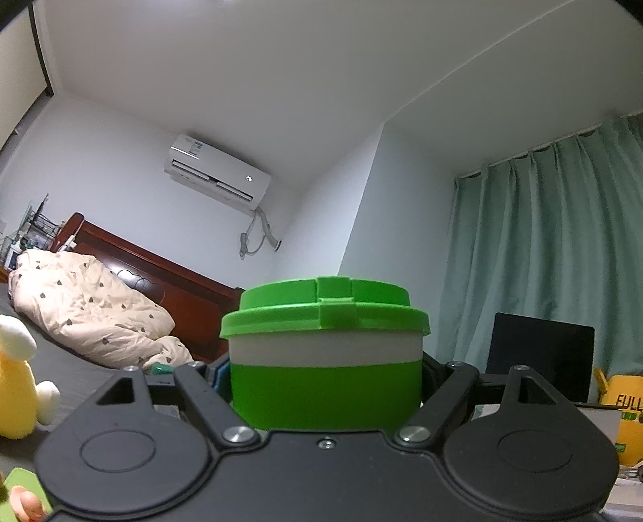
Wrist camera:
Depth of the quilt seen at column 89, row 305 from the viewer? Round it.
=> 0.89 metres
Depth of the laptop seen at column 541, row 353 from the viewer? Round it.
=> 0.56 metres
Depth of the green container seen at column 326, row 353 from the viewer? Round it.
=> 0.09 metres
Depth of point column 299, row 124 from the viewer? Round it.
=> 1.64 metres
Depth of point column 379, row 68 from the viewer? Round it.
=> 1.10 metres
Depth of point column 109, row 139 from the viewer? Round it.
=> 1.69 metres
